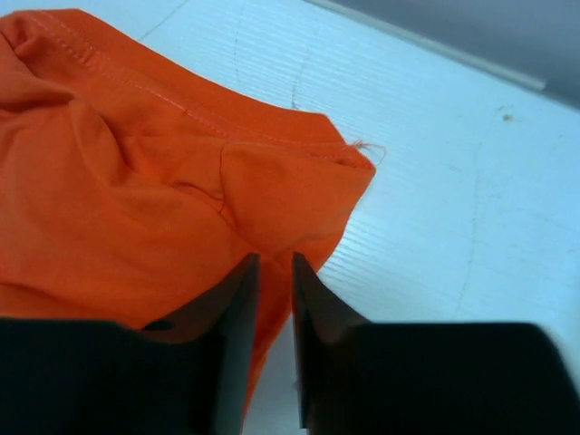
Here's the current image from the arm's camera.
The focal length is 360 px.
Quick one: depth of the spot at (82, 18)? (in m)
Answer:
about 0.206 m
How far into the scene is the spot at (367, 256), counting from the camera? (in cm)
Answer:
about 21.3 cm
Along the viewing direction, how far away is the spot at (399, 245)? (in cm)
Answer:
about 21.5 cm
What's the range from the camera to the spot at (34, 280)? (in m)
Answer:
about 0.170 m
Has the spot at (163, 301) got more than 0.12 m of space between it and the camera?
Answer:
yes
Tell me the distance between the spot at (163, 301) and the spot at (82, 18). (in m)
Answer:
about 0.172 m
